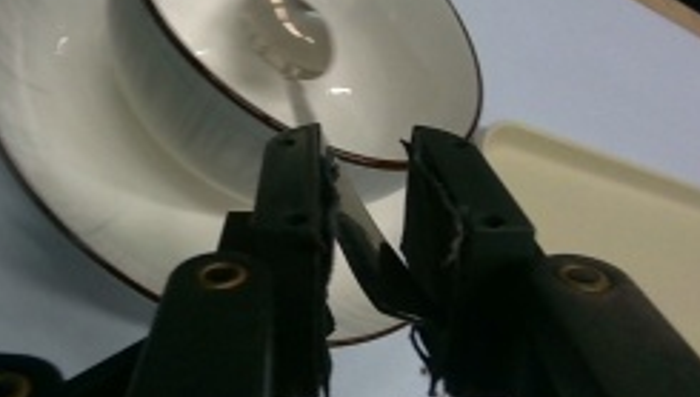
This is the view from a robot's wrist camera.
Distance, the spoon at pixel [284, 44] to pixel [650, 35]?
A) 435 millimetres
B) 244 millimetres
A
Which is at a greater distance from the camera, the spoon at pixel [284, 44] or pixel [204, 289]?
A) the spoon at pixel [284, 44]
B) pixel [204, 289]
A
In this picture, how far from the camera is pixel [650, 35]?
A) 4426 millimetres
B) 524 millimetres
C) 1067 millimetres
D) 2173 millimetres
B
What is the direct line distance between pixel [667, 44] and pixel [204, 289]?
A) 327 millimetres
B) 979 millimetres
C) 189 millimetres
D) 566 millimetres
D
